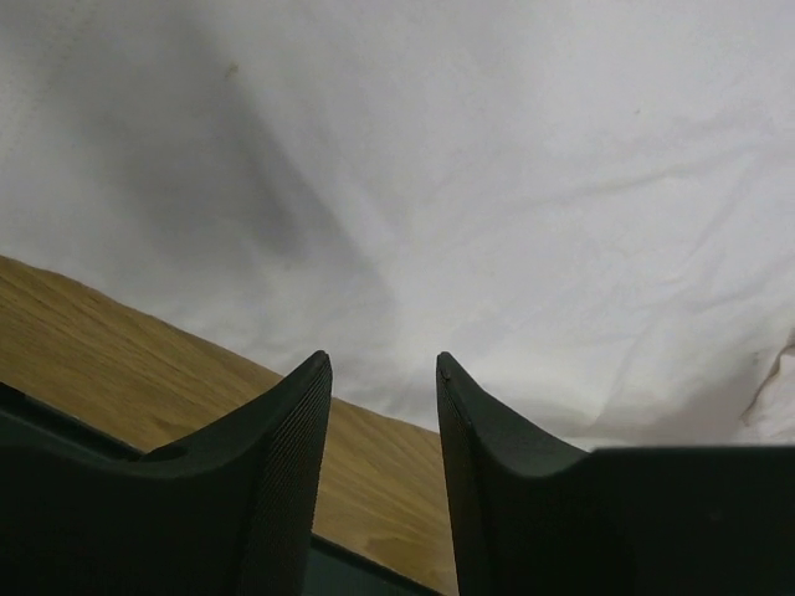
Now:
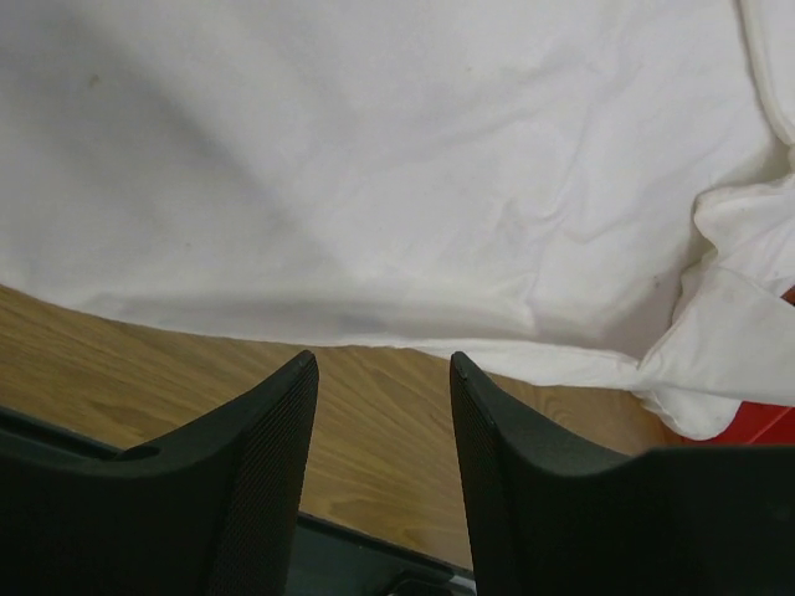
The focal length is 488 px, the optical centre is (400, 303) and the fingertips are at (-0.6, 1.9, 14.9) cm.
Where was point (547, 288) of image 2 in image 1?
[645, 354]
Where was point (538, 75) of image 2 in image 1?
[708, 128]
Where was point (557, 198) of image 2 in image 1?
[686, 261]
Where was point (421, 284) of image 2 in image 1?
[513, 340]
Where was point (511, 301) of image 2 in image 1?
[603, 365]
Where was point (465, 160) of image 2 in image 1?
[603, 212]
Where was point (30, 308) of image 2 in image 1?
[114, 318]
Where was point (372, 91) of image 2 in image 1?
[530, 122]
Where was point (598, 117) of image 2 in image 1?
[754, 181]
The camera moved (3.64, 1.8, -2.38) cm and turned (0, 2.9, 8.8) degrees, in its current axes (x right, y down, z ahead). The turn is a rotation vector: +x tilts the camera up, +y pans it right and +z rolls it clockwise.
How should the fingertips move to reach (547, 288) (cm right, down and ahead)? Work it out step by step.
Match in image 1: (645, 354)
Lens distortion: small
Corrected for the turn = (645, 354) rotated by (0, -2.9, -8.8) degrees = (620, 317)
Disparity in x = 620 - 547 = 73 px
Pixels from centre = 620 - 400 = 220 px
Depth = (focal length * move right - pixels from centre * move ahead) / disparity = (488 * 3.64 - 220 * (-2.38)) / 73 = (1776.32 - (-523.6)) / 73 = 2299.92 / 73 = 31.5 cm
Right of the camera = (x - centre x) * depth / focal length = (547 - 400) * 31.5 / 488 = 9.5 cm
Down from the camera = (y - centre y) * depth / focal length = (288 - 303) * 31.5 / 488 = -1.0 cm
From the fingertips = (right, down, depth) - fingertips = (9.5, -1.0, 31.5) - (-0.6, 1.9, 14.9) = (10.1, -2.9, 16.6) cm
Would closing now pinch that exact spot? no
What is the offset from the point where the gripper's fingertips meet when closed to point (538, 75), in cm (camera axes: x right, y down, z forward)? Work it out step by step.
Match in image 1: (708, 128)
Lens distortion: small
Corrected for the turn = (708, 128) rotated by (0, -2.9, -8.8) degrees = (645, 91)
Disparity in x = 645 - 538 = 107 px
Pixels from centre = 645 - 400 = 245 px
Depth = (focal length * move right - pixels from centre * move ahead) / disparity = (488 * 3.64 - 245 * (-2.38)) / 107 = (1776.32 - (-583.1)) / 107 = 2359.42 / 107 = 22.1 cm
Right of the camera: about 6.3 cm
Down from the camera: about -10.5 cm
From the fingertips = (right, down, depth) - fingertips = (6.3, -10.5, 22.1) - (-0.6, 1.9, 14.9) = (6.9, -12.4, 7.2) cm
Would closing now pinch that exact spot? no
